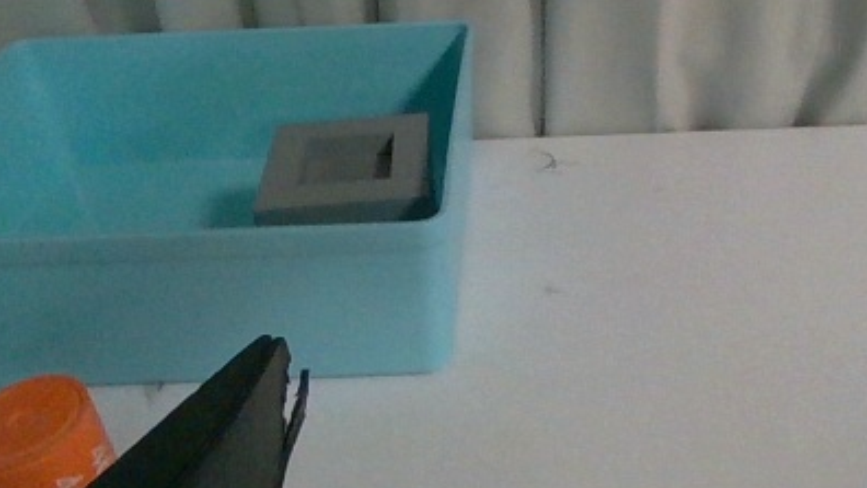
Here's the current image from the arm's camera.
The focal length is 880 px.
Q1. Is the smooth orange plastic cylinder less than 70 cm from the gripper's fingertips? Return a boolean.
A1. true

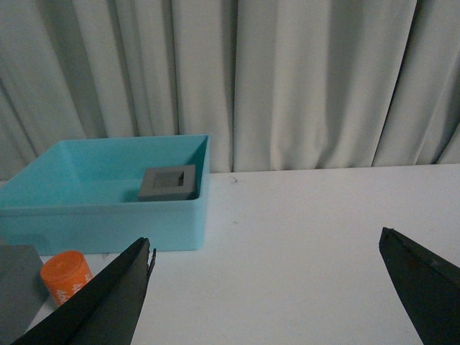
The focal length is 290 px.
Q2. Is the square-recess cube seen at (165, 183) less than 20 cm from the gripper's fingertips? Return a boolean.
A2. false

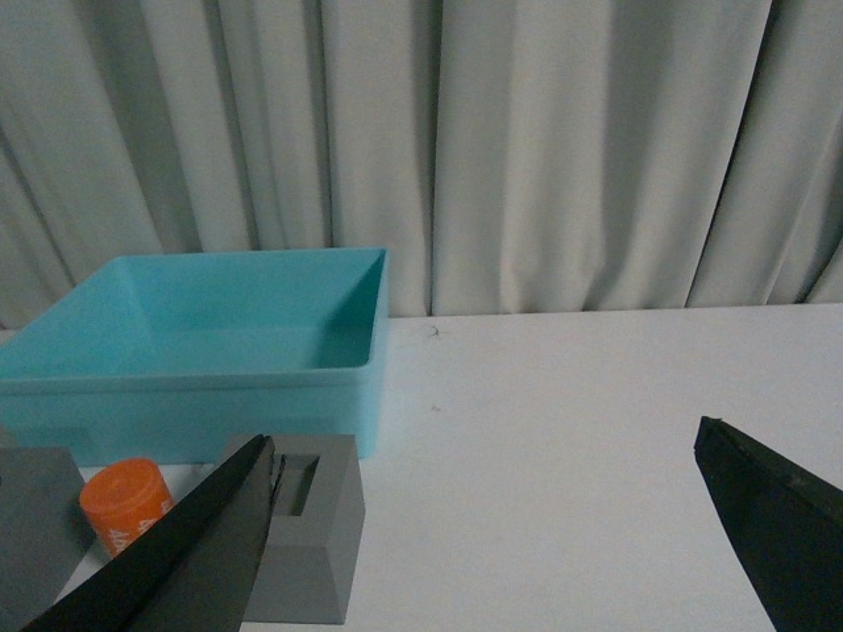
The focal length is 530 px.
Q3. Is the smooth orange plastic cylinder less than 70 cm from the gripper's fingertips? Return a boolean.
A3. true

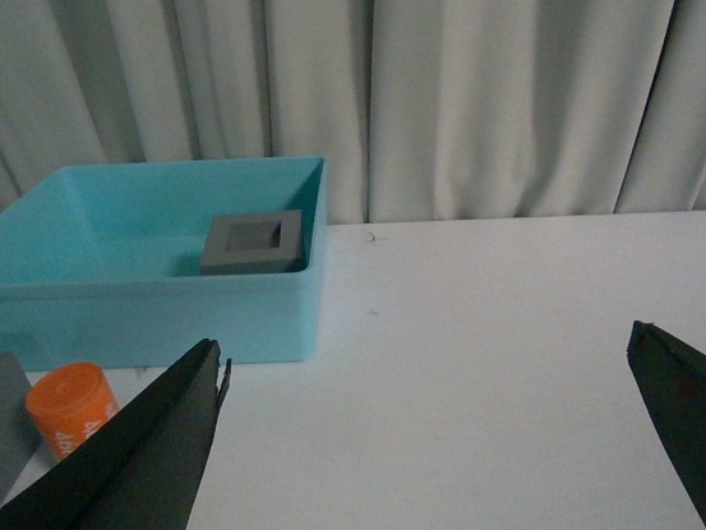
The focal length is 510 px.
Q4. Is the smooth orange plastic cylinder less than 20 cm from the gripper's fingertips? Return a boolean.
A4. false

